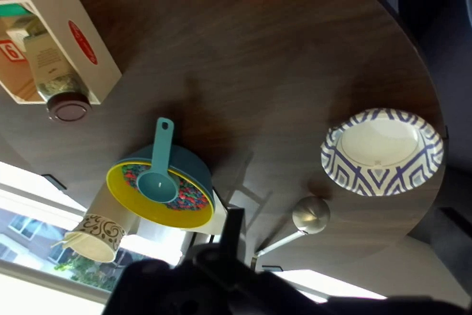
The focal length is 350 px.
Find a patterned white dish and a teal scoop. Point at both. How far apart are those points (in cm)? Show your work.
Patterned white dish: pixel (382, 153), depth ≈ 48.4 cm
Teal scoop: pixel (162, 143), depth ≈ 47.3 cm
Gap across the image ≈ 30.1 cm
Depth gap = 48.4 - 47.3 = 1.1 cm
Straight-line distance = √(gap across the image² + depth gap²) = √(30.1² + 1.1²) = 30.1 cm
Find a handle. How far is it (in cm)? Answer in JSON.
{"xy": [312, 214], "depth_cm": 58.4}
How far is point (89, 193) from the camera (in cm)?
75.2
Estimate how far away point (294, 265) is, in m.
0.830
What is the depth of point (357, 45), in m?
0.380
